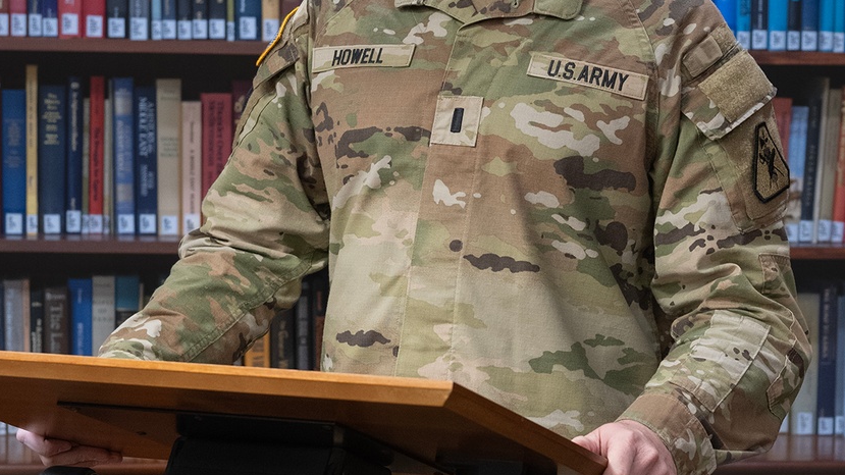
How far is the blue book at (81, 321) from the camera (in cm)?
258.2
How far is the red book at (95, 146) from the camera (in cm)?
252.9
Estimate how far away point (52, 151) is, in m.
2.512
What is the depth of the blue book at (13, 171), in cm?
250.6
